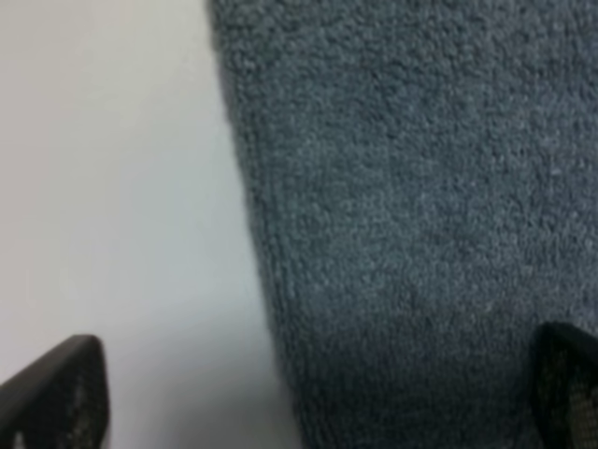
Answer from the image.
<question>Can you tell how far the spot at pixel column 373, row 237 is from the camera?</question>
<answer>4.4 inches</answer>
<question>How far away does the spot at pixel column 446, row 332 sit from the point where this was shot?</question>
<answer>4.6 inches</answer>
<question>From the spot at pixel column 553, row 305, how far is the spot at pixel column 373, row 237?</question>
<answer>1.6 inches</answer>
